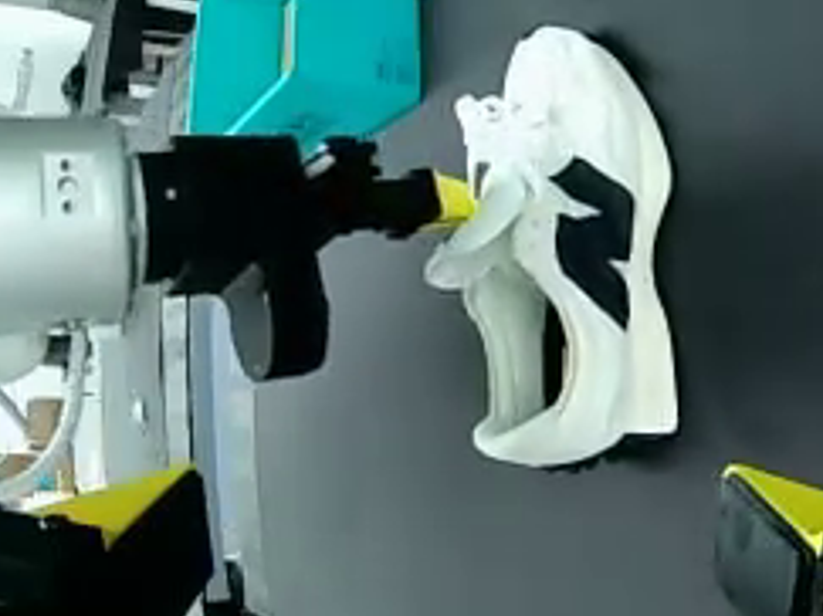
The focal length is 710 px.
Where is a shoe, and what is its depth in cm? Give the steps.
Position in the image: (567, 157)
Opposite edges: (437, 250), (651, 244)
Size in the image = √((651 - 437)² + (250 - 244)²) = 214 px
True size ≈ 13.1 cm
Depth = focal length · true size / size in the image = 710 · 13.1 / 214 = 43.5 cm
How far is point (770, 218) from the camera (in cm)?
38.0
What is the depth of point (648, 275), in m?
0.42
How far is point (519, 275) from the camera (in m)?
0.45
